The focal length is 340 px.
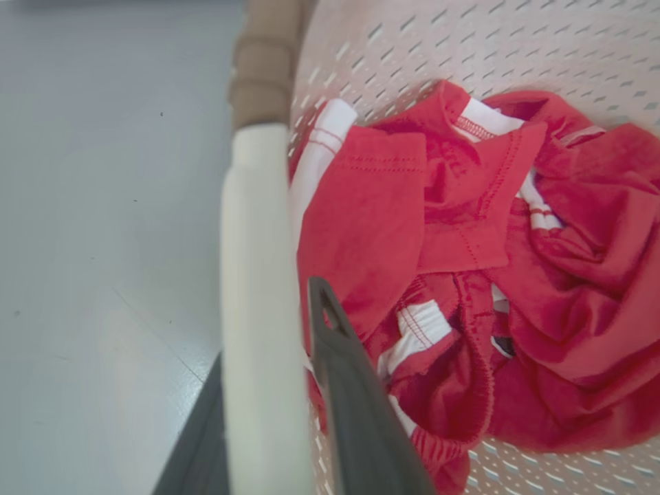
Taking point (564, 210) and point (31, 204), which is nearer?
point (31, 204)

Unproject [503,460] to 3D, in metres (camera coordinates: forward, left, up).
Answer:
(0.188, -0.096, -0.118)

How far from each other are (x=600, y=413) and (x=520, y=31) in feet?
0.624

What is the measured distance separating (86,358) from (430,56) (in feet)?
0.705

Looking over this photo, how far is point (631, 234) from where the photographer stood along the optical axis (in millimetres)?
168

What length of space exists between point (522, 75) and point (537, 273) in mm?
99

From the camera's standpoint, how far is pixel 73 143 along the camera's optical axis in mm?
156

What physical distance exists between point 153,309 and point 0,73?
0.135 meters

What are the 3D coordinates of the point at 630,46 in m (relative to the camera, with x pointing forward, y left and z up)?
(0.166, -0.141, 0.094)

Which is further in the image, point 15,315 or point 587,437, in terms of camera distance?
point 587,437

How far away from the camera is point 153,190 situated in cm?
17.0

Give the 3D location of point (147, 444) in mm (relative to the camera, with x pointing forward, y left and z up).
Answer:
(170, 100, -108)

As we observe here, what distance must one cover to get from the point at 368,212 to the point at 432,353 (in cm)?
7.1

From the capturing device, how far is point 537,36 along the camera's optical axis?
6.00 inches

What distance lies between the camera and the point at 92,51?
0.156 meters

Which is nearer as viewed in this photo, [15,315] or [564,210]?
[15,315]

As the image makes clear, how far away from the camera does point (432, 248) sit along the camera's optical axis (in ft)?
0.513

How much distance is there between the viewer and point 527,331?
18.0cm

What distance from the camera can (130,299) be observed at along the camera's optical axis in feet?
0.550

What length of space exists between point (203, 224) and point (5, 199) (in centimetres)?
9.5

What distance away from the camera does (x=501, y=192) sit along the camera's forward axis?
0.561 ft
